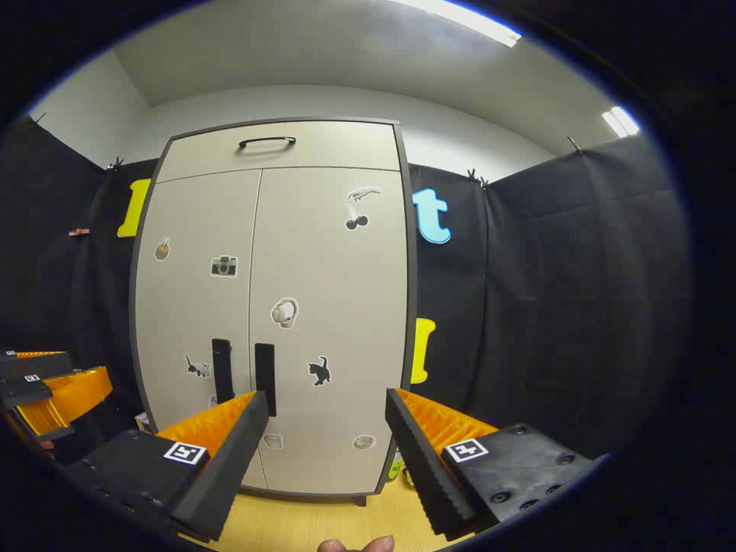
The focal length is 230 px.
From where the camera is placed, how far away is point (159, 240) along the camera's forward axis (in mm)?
340

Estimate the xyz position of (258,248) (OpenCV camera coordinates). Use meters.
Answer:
(-0.198, -0.062, 0.393)

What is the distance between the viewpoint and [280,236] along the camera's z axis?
0.403m

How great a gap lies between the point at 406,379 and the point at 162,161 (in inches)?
31.90

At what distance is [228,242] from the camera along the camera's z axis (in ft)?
1.258

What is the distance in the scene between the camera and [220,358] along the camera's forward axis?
13.43 inches

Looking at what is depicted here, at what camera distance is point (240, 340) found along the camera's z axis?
0.364 metres

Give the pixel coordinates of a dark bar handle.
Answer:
(267, 139)

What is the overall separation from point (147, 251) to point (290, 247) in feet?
1.128

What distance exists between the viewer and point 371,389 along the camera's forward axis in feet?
1.291

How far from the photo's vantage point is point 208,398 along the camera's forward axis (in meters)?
0.336

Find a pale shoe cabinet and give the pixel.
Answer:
(271, 307)

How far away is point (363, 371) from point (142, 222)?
604 millimetres

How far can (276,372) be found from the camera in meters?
0.364

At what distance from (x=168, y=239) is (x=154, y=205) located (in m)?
0.116

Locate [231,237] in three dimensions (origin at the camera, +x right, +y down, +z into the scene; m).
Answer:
(-0.256, -0.091, 0.386)
